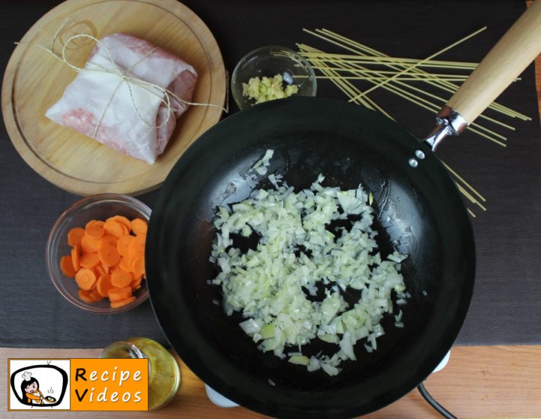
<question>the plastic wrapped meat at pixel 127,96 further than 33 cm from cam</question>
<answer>Yes</answer>
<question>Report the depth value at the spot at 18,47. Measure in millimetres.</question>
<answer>733 mm</answer>
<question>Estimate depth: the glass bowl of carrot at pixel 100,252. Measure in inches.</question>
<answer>26.1 in</answer>
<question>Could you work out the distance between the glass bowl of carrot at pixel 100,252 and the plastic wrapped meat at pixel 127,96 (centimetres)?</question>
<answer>16.0 cm</answer>
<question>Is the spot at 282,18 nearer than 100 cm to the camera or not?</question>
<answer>Yes</answer>
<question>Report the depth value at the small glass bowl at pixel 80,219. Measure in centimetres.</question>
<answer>69.0 cm</answer>
